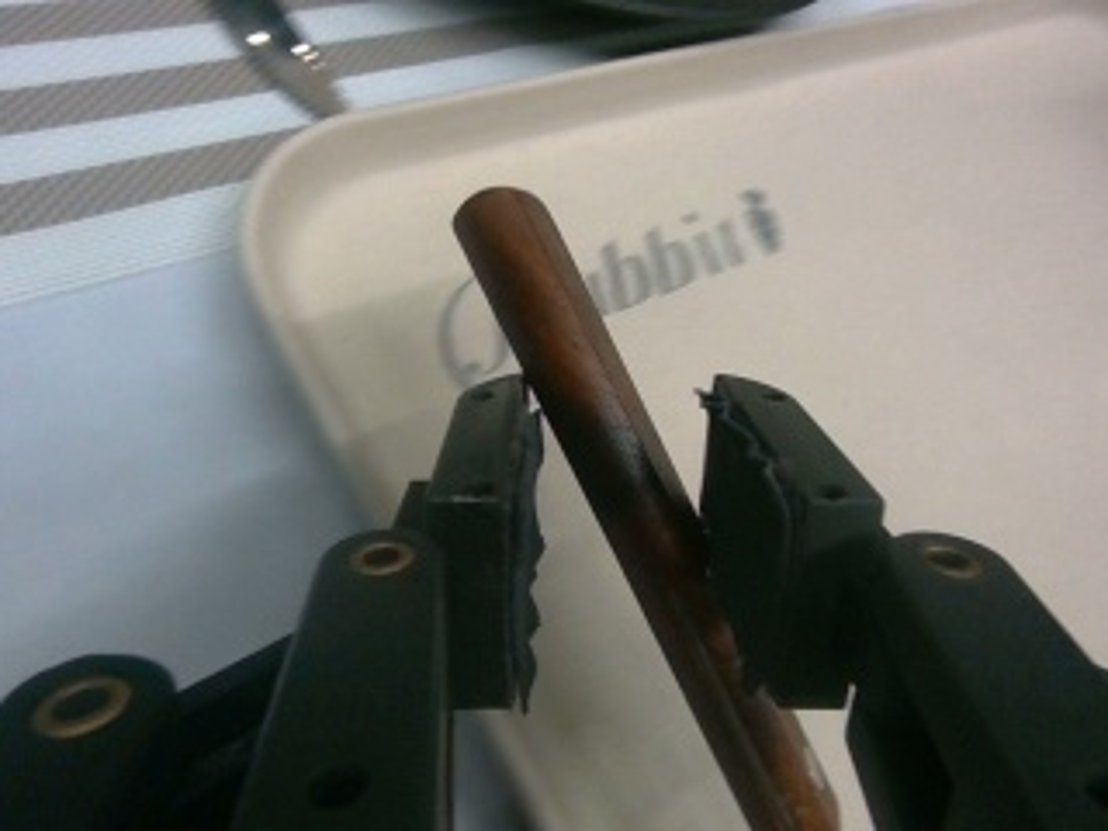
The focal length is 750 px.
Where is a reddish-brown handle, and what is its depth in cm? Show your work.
Position in the image: (597, 431)
Opposite edges: (606, 535), (687, 496)
Span in the image = sqrt((687 - 606)**2 + (535 - 496)**2) = 90 px
Physical span ~ 1.2 cm
Distance = focal length * physical span / span in the image = 750 * 1.2 / 90 = 10.0 cm
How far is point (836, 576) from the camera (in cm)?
7.6
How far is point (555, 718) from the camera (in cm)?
12.5
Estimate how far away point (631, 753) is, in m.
0.125
